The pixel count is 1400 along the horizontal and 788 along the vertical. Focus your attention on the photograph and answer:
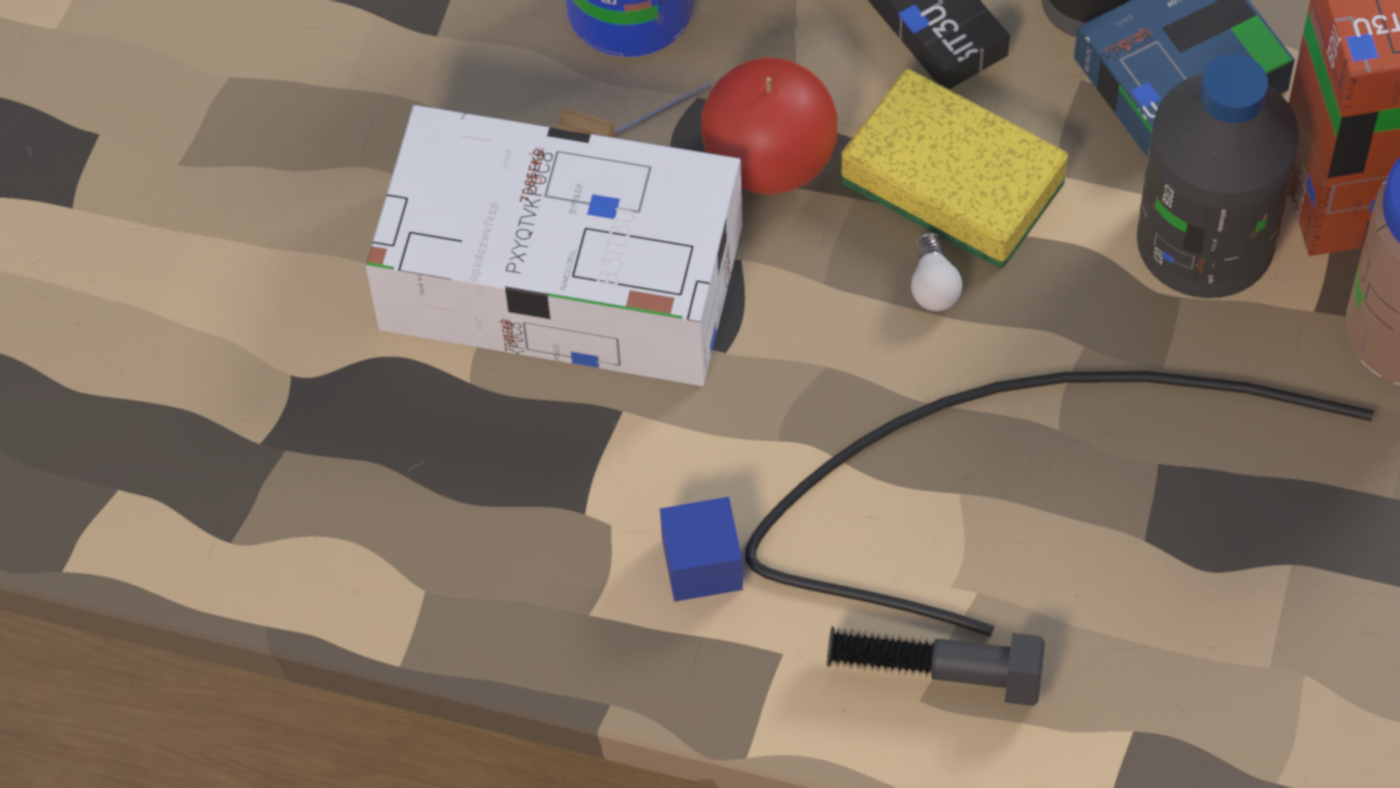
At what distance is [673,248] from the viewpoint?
5.717ft

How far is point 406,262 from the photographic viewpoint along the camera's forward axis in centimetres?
174.2

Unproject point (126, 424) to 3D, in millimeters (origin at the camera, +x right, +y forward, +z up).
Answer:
(-280, 1776, -15)

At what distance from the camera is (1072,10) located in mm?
1854

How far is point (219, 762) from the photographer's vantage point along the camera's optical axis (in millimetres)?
2472

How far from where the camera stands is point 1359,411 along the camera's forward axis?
1756mm

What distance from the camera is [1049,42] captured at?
187.1 centimetres

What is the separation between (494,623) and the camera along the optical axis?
1719mm

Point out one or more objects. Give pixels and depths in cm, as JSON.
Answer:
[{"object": "box", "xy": [556, 244], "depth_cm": 174.5}]

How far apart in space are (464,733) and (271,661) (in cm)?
76.4

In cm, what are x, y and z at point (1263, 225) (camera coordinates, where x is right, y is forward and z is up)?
(27.1, 174.7, 8.1)

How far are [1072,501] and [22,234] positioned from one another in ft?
1.783

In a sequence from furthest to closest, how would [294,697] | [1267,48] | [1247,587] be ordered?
[294,697], [1267,48], [1247,587]

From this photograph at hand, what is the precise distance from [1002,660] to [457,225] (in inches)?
13.24

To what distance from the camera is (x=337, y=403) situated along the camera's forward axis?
70.04 inches

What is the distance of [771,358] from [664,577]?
0.426 feet

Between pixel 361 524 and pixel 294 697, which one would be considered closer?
pixel 361 524

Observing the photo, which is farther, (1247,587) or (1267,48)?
(1267,48)
